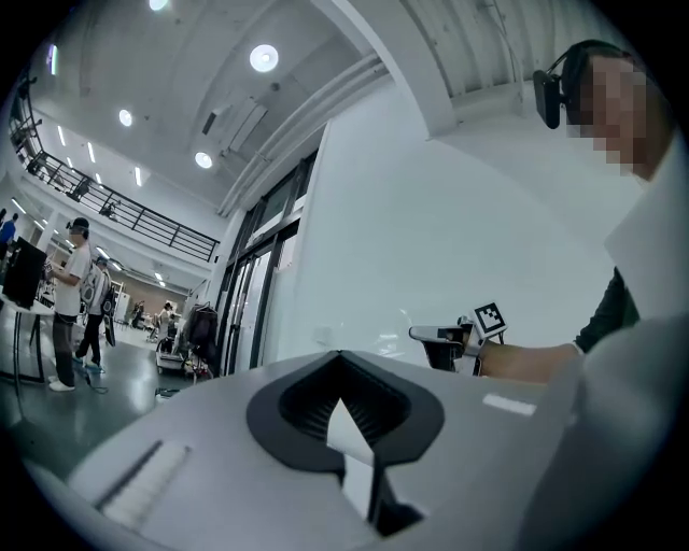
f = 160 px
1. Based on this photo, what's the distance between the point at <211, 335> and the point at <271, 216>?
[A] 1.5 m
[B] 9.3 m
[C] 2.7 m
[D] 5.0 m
[C]
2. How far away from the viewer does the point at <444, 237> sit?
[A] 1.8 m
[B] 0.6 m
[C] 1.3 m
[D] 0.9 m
[B]
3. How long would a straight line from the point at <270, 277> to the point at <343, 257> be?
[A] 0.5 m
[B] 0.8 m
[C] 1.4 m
[C]
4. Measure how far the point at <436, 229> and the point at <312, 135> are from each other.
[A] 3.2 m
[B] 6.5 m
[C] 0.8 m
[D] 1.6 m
[A]
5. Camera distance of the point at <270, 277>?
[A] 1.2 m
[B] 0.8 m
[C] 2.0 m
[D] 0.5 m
[C]
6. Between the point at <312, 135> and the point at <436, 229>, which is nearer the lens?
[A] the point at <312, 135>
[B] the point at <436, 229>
[B]
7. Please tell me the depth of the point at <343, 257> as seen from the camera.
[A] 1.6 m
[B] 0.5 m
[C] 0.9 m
[C]
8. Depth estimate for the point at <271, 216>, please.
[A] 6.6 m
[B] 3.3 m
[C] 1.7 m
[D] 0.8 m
[B]
